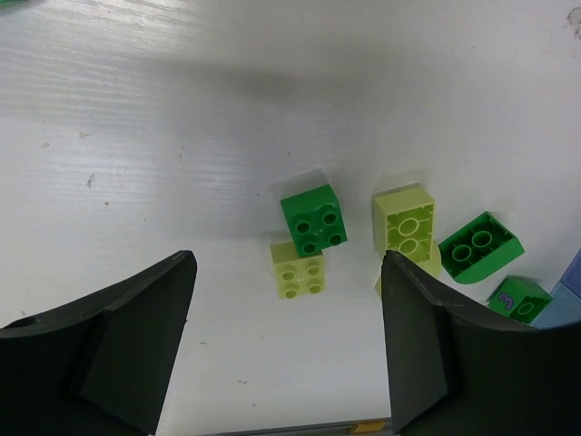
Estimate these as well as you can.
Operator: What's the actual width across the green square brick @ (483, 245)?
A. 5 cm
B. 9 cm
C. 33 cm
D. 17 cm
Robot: A. 5 cm
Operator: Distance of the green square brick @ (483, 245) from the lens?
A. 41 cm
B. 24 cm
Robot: B. 24 cm
